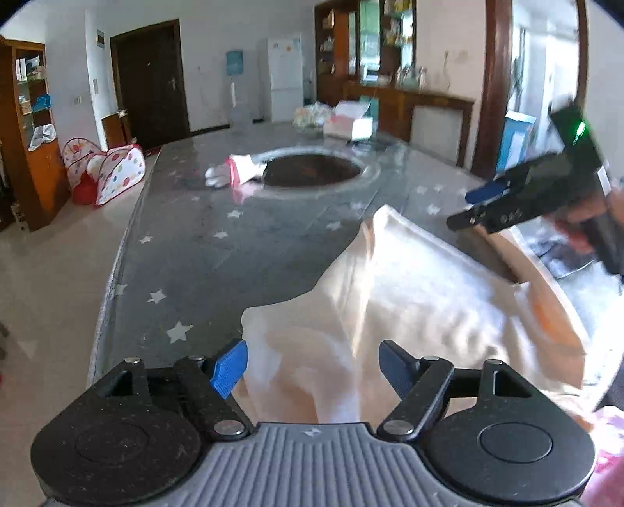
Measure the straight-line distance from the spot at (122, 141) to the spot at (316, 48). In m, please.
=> I get 3.17 m.
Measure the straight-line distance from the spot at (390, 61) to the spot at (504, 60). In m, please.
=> I get 1.47 m.
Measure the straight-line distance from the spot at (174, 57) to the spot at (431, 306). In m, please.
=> I get 4.66 m.
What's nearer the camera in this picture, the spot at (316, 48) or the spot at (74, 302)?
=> The spot at (74, 302) is nearer the lens.
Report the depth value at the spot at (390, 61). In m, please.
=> It's roughly 2.51 m from the lens.
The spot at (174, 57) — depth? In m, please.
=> The spot at (174, 57) sits about 2.94 m away.
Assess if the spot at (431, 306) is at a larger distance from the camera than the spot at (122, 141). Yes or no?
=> No
